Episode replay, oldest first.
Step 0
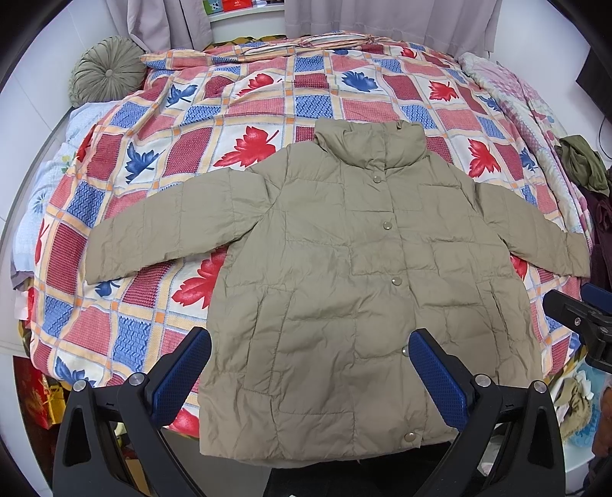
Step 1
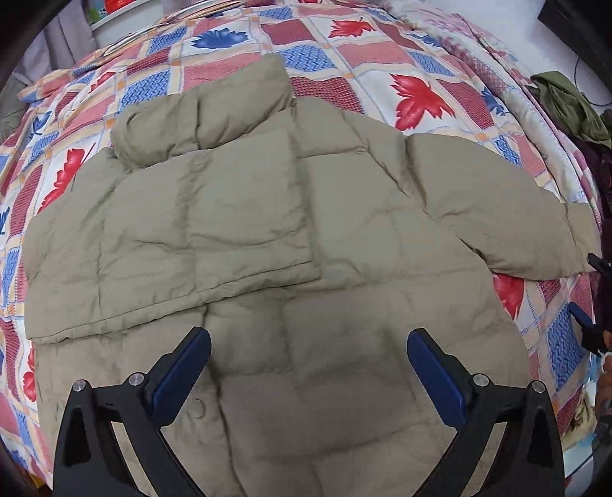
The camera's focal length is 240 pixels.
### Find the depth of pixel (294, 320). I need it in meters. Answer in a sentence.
Pixel (294, 320) appears at a camera distance of 0.160 m.

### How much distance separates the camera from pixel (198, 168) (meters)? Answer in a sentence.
The camera is separated from pixel (198, 168) by 0.186 m.

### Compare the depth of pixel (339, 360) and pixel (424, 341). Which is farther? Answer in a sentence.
From the camera's viewpoint, the farther of pixel (339, 360) and pixel (424, 341) is pixel (339, 360).

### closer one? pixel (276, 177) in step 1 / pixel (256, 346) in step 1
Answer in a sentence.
Of pixel (276, 177) in step 1 and pixel (256, 346) in step 1, the lower depth value goes to pixel (256, 346) in step 1.

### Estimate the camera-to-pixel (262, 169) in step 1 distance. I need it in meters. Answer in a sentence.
Pixel (262, 169) in step 1 appears at a camera distance of 0.191 m.

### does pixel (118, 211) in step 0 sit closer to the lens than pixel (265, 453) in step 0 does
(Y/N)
N.

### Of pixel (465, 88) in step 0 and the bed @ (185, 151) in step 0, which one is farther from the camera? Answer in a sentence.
Of the bed @ (185, 151) in step 0 and pixel (465, 88) in step 0, the more remote from the camera is pixel (465, 88) in step 0.

